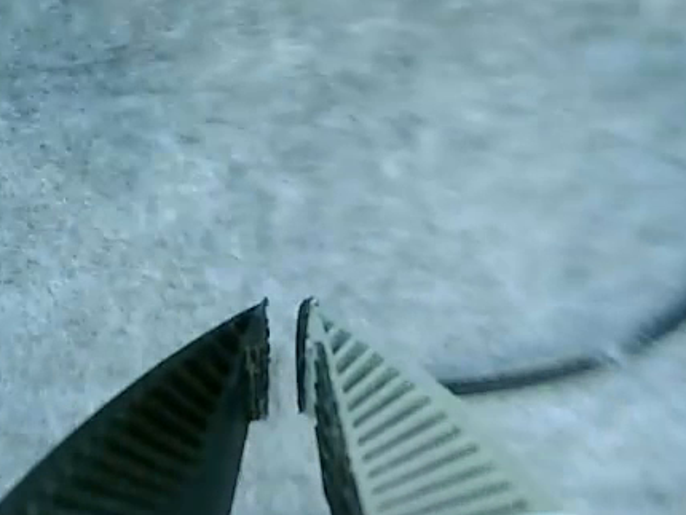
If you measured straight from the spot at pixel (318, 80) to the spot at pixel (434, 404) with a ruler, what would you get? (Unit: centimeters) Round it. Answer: about 8 centimeters
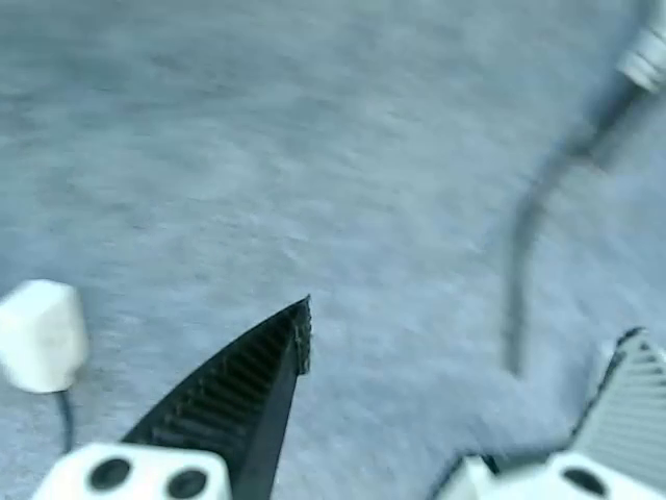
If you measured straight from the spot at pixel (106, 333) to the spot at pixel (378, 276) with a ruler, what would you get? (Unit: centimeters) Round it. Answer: about 14 centimeters
